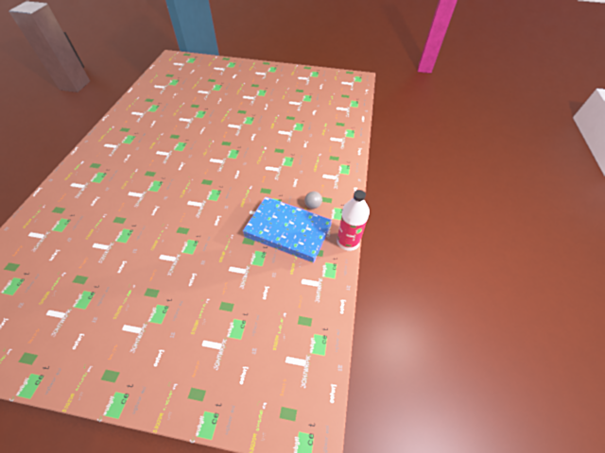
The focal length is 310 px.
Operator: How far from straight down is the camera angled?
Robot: Around 36°.
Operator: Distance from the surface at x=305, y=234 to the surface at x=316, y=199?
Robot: Around 12.8 centimeters.
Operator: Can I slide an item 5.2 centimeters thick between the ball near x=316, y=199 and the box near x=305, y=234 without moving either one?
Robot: No.
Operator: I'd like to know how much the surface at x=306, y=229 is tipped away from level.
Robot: Around 0°.
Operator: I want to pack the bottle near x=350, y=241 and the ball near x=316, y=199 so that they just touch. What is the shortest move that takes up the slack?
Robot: Around 11.0 centimeters.
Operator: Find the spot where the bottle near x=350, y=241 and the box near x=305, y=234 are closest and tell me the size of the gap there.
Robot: Around 3.3 centimeters.
